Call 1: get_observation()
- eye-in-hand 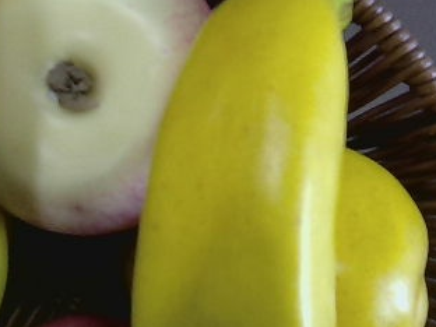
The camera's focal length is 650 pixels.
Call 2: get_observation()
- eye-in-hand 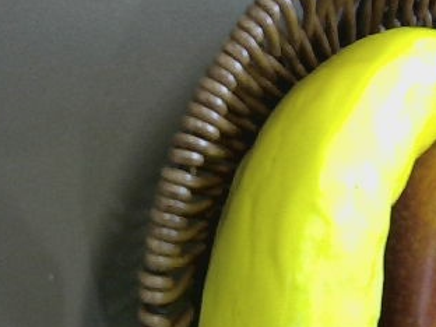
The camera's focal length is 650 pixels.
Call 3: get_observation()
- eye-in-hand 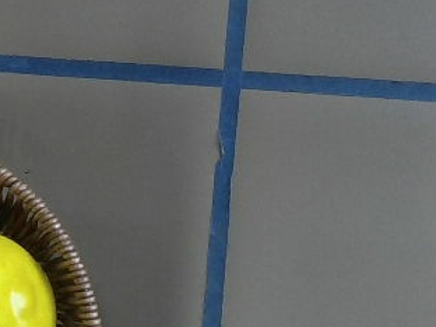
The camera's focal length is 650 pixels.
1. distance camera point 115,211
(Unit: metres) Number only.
0.351
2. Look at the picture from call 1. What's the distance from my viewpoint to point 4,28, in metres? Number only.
0.148
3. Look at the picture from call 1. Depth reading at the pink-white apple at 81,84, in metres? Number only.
0.149
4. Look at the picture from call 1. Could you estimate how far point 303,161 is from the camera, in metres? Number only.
0.119
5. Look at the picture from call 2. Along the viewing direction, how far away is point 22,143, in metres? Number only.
0.176
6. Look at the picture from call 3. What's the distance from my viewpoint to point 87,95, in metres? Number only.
0.352
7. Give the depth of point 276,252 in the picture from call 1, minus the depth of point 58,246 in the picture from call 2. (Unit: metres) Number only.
-0.068
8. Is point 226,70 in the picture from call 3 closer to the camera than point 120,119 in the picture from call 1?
No.
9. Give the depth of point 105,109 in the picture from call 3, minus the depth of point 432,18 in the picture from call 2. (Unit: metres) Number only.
0.146
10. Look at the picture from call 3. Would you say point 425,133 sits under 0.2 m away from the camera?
No.
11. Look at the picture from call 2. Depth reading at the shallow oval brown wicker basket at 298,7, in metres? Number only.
0.163
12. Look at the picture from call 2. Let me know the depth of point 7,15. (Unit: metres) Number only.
0.171
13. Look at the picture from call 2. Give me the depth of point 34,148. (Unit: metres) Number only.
0.178
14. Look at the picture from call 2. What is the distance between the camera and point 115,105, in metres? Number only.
0.184
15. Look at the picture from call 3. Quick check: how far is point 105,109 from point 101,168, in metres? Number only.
0.032
